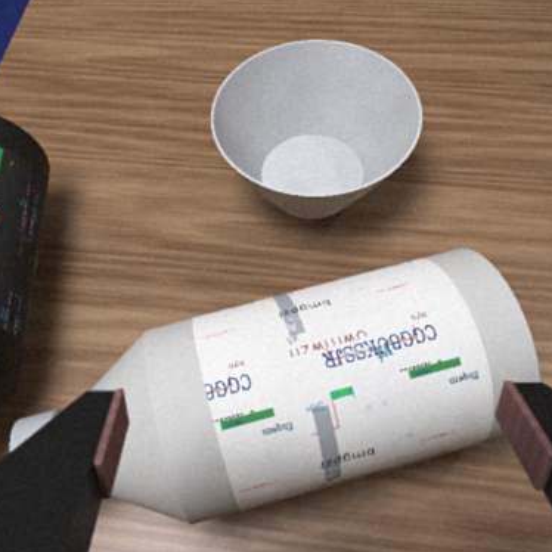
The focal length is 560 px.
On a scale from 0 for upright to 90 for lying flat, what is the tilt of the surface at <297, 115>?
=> ~27 degrees
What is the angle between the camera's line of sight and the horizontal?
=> ~61 degrees
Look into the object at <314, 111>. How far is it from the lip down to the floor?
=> ~40 mm
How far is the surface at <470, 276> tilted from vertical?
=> ~70 degrees
